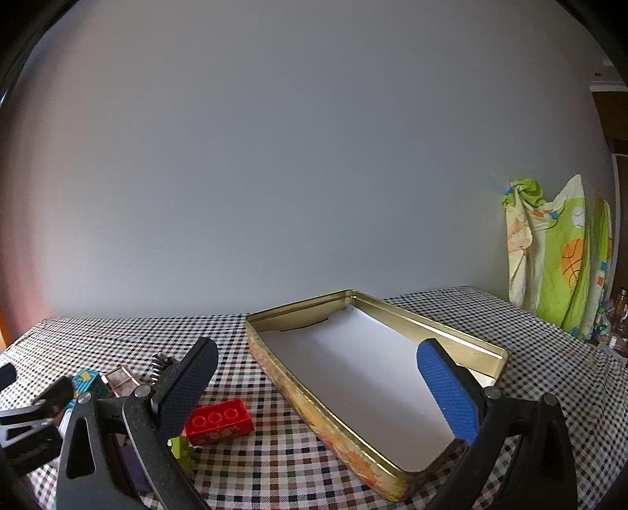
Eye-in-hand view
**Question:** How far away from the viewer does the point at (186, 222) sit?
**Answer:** 390 mm

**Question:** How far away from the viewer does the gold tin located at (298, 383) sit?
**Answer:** 184 mm

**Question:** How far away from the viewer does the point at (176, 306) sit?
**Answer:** 420 mm

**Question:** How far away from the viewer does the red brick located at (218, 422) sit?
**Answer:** 164 mm

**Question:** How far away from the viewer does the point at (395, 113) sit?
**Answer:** 406 mm

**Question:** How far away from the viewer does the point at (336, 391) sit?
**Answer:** 229 mm

